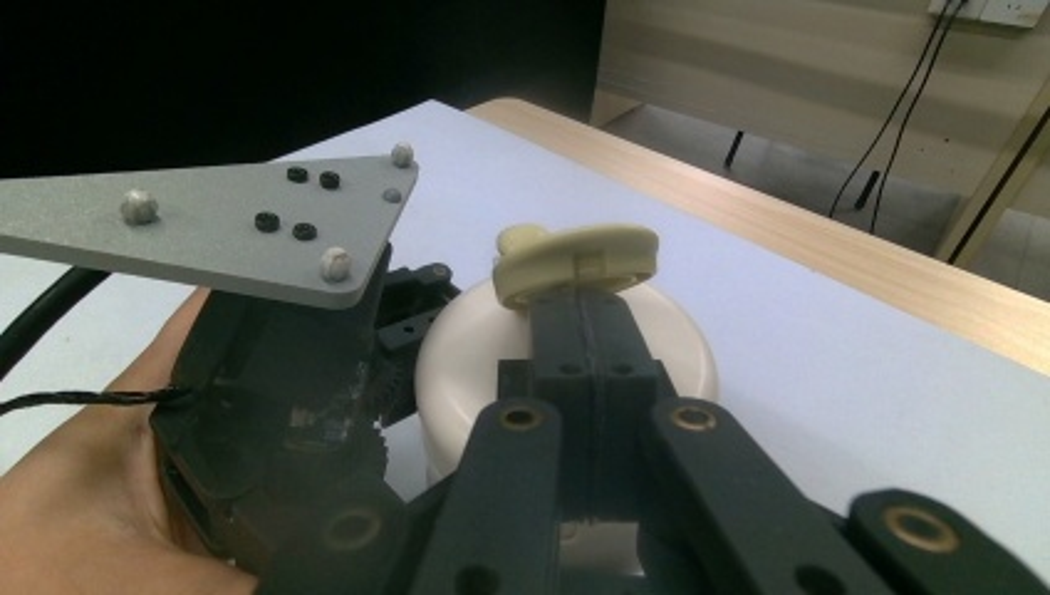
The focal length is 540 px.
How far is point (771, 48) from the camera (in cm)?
129.5
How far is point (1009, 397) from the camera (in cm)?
26.5
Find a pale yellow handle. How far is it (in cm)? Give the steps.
Location: (575, 264)
Edges: (493, 274), (658, 240)
Size in the image = √((658 − 493)² + (274 − 240)²) = 168 px
Physical size ≈ 3.4 cm
Depth = focal length × physical size ÷ size in the image = 540 × 3.4 ÷ 168 = 10.9 cm
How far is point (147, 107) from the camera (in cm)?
67.3
